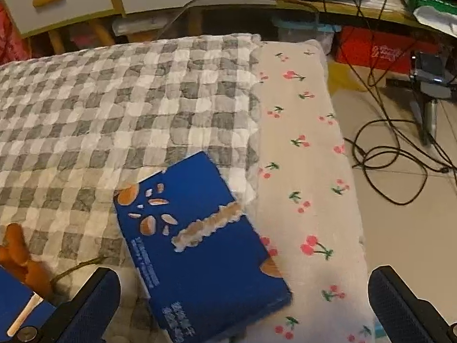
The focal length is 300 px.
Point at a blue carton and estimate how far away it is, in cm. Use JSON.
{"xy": [208, 273], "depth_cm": 12.4}
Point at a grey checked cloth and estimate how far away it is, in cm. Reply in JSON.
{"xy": [87, 123], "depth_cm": 21.8}
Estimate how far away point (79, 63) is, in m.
0.269
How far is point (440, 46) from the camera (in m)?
0.615
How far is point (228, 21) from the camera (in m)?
0.659
